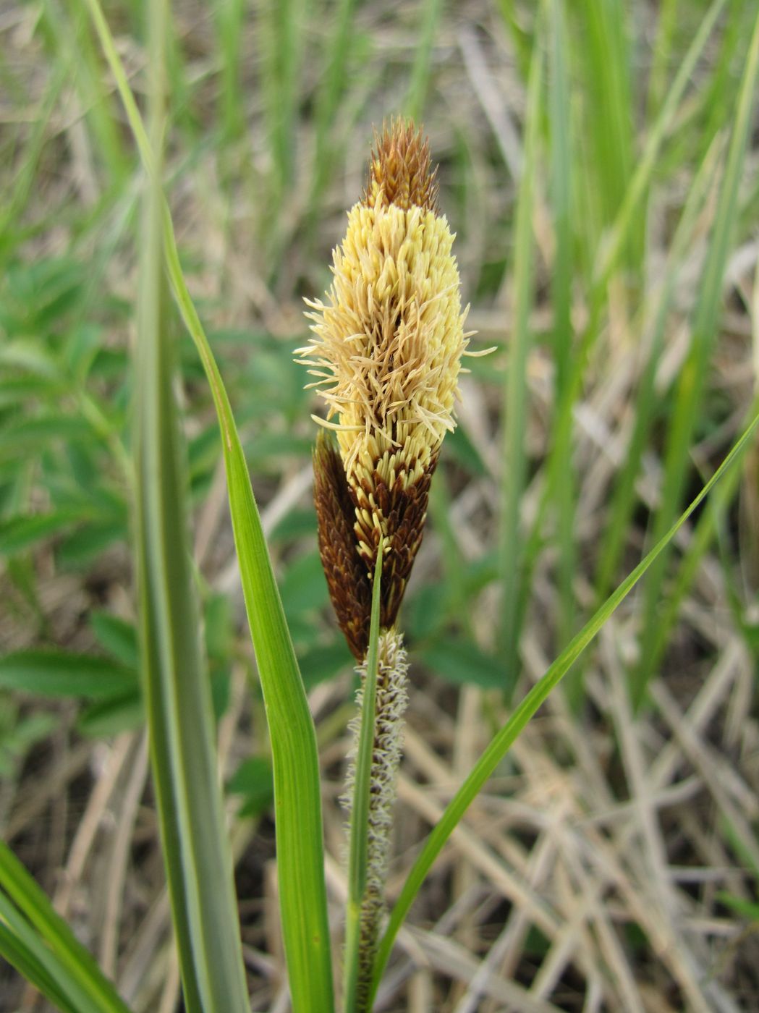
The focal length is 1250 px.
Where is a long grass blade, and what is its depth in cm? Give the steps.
Position in the image: (520, 380)
Opposite edges: (510, 689), (535, 45)
Size in the image = √((535 − 510)² + (689 − 45)²) = 644 px
Actual size ≈ 9.5 cm
Distance = focal length × actual size / size in the image = 1250 × 9.5 / 644 = 18.4 cm
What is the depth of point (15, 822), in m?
0.215
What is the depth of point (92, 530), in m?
0.192
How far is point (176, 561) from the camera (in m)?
0.092
